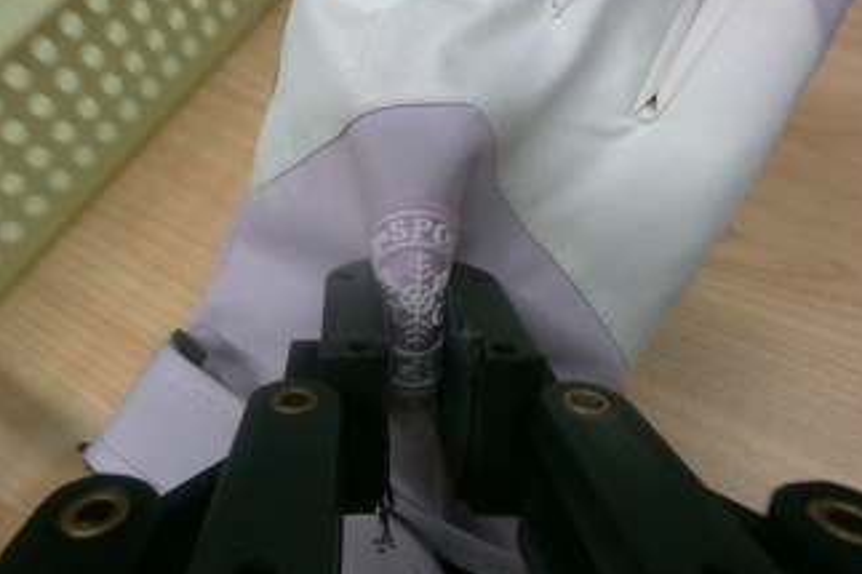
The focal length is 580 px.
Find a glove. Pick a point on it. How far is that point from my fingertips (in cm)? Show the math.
Where the fingertips would meet: at (394, 319), depth ≈ 11.2 cm
Glove: at (527, 116), depth ≈ 10.0 cm
Forward = object depth − fingertip depth = 10.0 − 11.2 = -1.2 cm
Right of the fingertips ≈ 2.2 cm
Down from the fingertips ≈ -3.6 cm
Distance = √(forward² + right² + down²) = √((-1.2)² + 2.2² + (-3.6)²) = 4.4 cm
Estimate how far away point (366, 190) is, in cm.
11.1
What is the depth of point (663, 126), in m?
0.108
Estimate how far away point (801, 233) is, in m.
0.206
